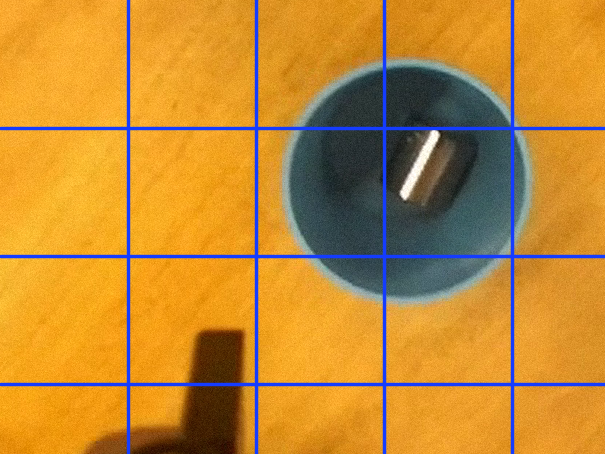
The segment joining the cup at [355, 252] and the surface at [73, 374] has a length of 143 mm.
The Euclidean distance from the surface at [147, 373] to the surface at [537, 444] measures 165 mm.
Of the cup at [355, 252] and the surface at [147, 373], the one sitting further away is the surface at [147, 373].
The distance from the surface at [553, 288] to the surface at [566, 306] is 9 mm.
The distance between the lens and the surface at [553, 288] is 423 mm.
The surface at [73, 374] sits 449 mm from the camera.
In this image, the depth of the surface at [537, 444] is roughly 439 mm.
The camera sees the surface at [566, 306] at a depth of 425 mm.
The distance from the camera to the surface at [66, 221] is 433 mm.
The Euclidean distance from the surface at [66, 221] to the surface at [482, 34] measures 180 mm.
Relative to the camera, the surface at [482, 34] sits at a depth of 402 mm.
